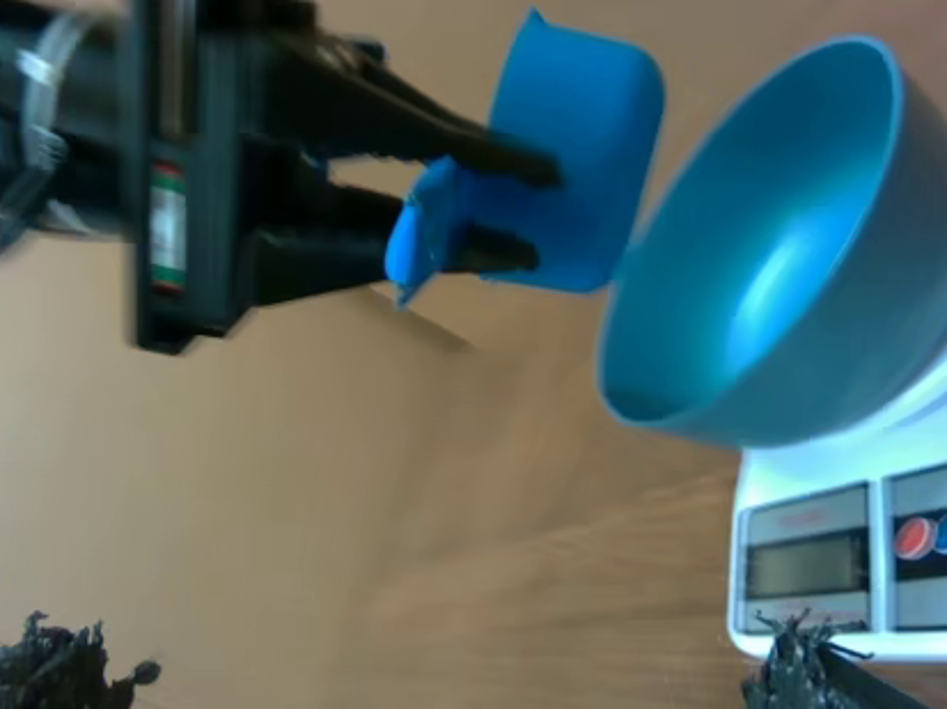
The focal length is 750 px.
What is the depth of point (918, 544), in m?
0.247
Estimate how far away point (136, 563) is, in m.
0.872
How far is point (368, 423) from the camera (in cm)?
107.0
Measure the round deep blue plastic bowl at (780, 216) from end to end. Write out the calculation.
True span ≈ 13.6 cm
Opposite edges: (688, 437), (923, 95)
Span in the image = √((923 - 688)² + (437 - 95)²) = 415 px
